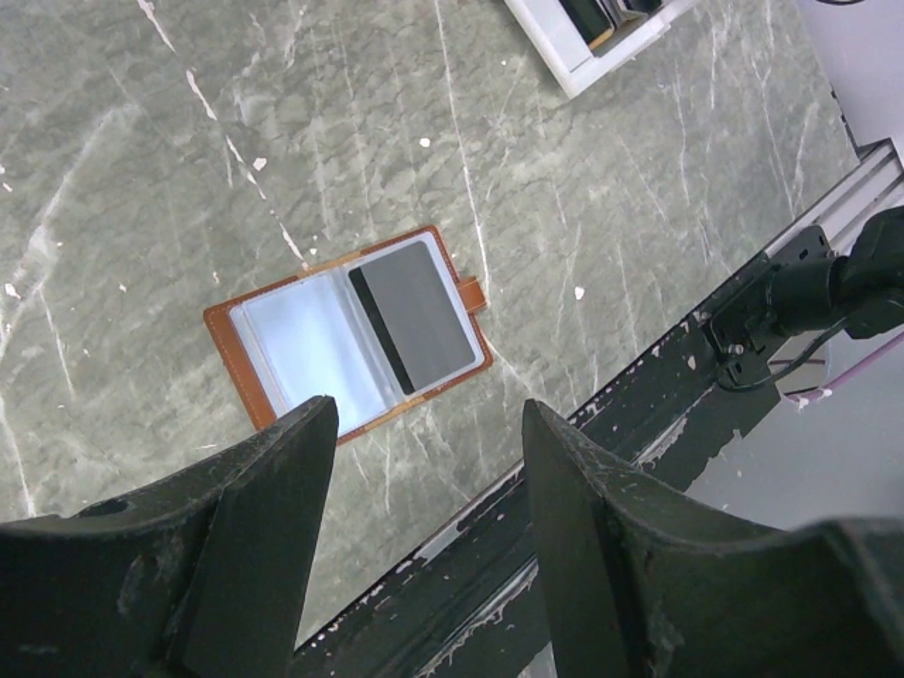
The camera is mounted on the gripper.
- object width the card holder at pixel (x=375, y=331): 103 millimetres.
